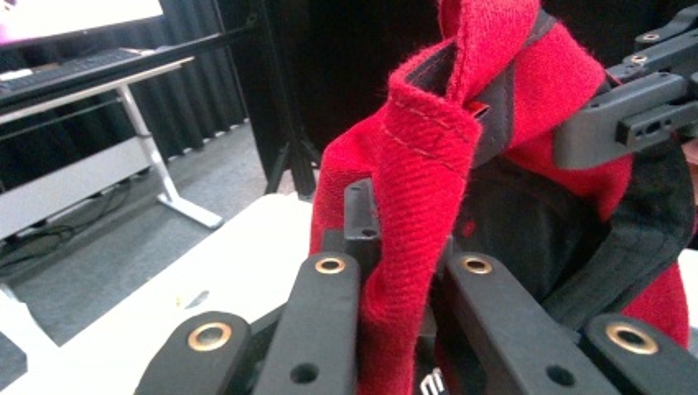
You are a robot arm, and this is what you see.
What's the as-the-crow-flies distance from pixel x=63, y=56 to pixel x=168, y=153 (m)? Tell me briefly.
Estimated: 0.79 m.
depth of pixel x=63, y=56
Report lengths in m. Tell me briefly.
Roughly 1.56 m.
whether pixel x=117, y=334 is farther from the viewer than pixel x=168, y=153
no
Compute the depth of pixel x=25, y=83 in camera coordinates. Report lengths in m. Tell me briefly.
The camera is 1.10 m from pixel x=25, y=83.
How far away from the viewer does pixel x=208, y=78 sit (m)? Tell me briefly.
Approximately 2.32 m.
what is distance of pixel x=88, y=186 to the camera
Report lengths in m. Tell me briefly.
Close to 1.53 m.
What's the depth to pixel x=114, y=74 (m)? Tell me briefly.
Maybe 1.00 m.
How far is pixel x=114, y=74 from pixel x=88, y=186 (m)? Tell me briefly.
Somewhere around 0.76 m.
